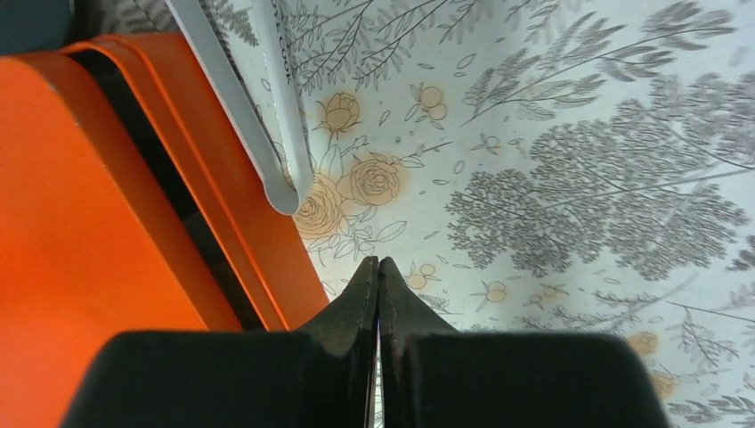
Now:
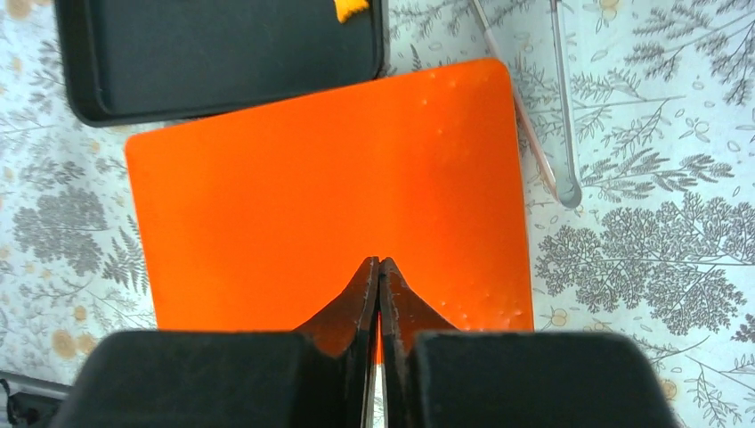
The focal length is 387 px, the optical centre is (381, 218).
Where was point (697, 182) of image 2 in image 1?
[673, 55]
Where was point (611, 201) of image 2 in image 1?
[539, 120]
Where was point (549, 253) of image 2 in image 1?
[464, 216]
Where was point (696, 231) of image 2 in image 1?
[674, 136]
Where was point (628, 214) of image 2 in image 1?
[567, 134]
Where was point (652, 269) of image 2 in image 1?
[612, 206]
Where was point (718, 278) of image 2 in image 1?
[708, 197]
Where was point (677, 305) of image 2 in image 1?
[652, 244]
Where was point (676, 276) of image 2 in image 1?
[647, 208]
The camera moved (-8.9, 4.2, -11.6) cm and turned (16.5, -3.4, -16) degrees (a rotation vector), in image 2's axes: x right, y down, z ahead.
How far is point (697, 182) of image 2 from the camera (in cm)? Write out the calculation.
In image 1: (673, 55)
Lens distortion: small
Without the rotation = (673, 55) rotated by (-16.5, 3.4, 16) degrees = (714, 256)
Parallax in y = 256 - 182 = 74 px
Pixels from centre = 256 - 218 = 38 px
Depth = (focal length * move down - pixels from centre * move ahead) / parallax = (387 * 4.2 - 38 * (-11.6)) / 74 = (1625.4 - (-440.8)) / 74 = 2066.2 / 74 = 27.9 cm
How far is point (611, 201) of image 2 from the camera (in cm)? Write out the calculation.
In image 1: (539, 120)
Lens distortion: small
Without the rotation = (539, 120) rotated by (-16.5, 3.4, 16) degrees = (570, 282)
Parallax in y = 282 - 201 = 81 px
Pixels from centre = 282 - 218 = 64 px
Depth = (focal length * move down - pixels from centre * move ahead) / parallax = (387 * 4.2 - 64 * (-11.6)) / 81 = (1625.4 - (-742.4)) / 81 = 2367.8 / 81 = 29.2 cm
